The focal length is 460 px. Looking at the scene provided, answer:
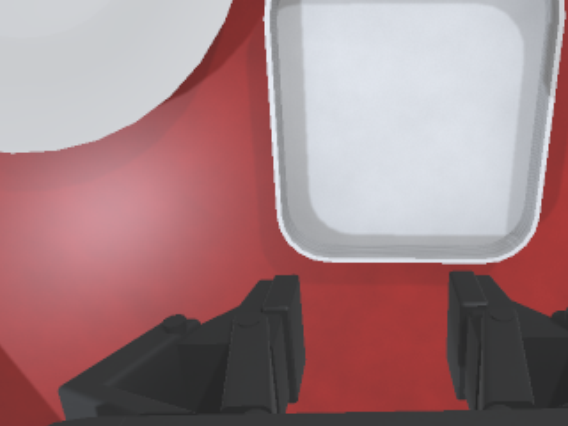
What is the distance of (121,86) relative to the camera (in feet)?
0.772

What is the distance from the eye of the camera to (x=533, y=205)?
21.7cm

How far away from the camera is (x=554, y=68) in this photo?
0.621 ft

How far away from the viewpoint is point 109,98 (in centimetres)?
23.7

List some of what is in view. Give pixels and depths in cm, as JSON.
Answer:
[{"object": "tray", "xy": [412, 103], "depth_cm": 22.4}]

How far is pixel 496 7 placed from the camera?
0.657 ft
